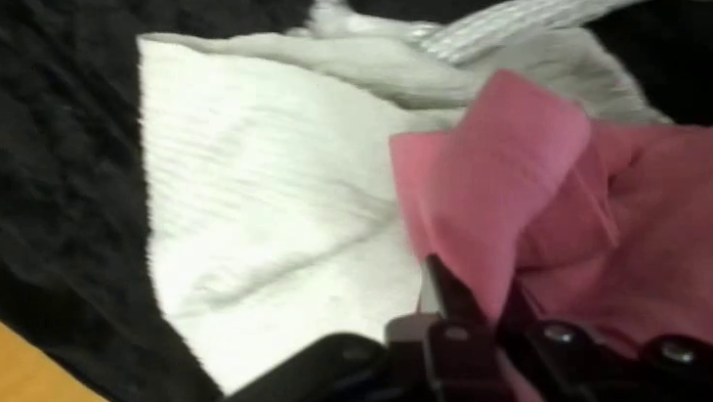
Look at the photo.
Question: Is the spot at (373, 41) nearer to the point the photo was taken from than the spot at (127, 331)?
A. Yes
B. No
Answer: A.

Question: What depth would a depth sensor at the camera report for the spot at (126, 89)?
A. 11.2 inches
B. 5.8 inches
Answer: A.

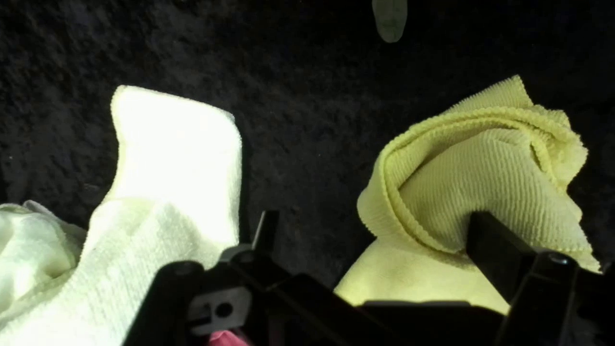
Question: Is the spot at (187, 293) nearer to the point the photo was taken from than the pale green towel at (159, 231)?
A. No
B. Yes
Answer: B.

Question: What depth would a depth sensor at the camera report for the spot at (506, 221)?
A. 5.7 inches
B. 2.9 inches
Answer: A.

